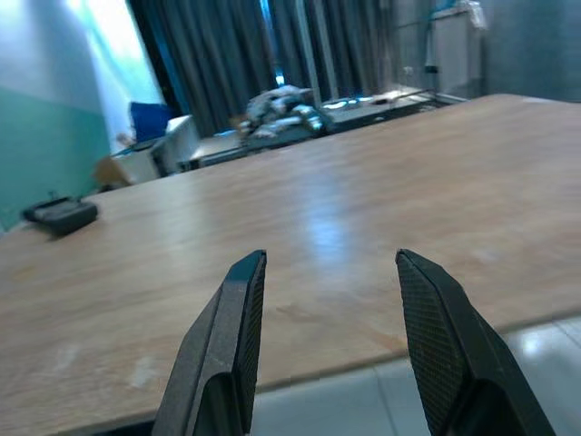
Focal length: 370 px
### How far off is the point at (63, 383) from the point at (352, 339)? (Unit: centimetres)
23.0

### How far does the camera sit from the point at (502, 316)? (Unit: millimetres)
242

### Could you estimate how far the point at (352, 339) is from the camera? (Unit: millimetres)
255

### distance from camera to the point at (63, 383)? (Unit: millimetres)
290

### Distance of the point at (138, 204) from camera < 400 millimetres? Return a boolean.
False

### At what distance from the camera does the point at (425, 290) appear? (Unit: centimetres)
8.6

